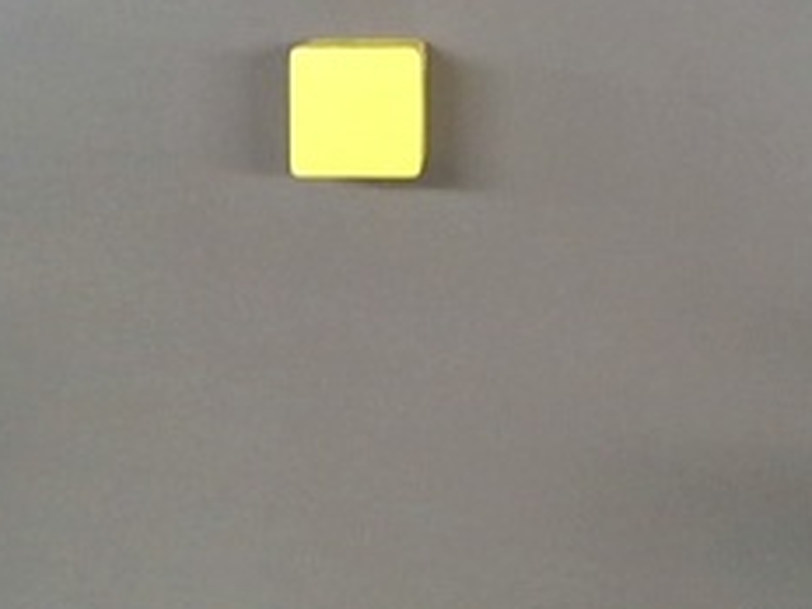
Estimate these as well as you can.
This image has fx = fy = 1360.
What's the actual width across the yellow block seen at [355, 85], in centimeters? Around 5.1 cm across.
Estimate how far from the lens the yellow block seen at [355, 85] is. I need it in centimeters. Depth: 51.1 cm.
